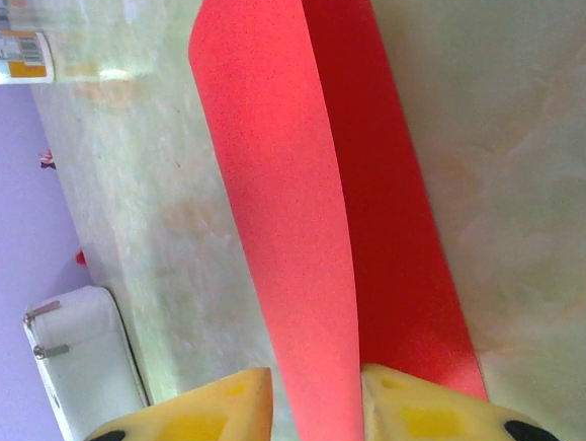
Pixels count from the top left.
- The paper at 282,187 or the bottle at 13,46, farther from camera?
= bottle
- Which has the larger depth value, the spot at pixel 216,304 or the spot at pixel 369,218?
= spot at pixel 216,304
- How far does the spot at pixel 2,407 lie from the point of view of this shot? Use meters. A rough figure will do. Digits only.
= 0.59
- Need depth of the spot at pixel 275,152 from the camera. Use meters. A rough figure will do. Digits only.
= 0.14
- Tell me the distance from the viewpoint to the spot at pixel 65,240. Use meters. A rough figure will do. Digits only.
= 0.67
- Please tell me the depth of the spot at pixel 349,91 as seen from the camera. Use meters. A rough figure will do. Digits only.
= 0.10
